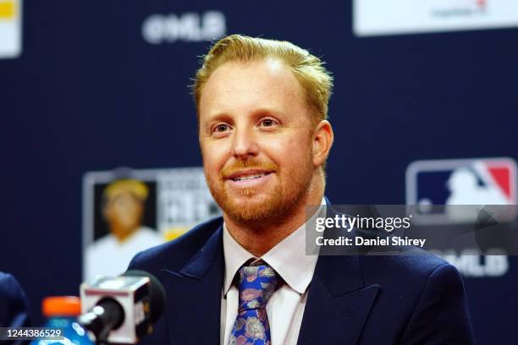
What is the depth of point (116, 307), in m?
3.37
